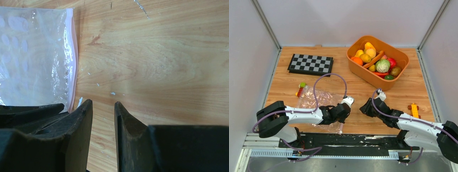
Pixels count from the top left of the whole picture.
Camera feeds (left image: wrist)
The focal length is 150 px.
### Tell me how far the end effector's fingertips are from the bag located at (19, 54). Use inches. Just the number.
10.6

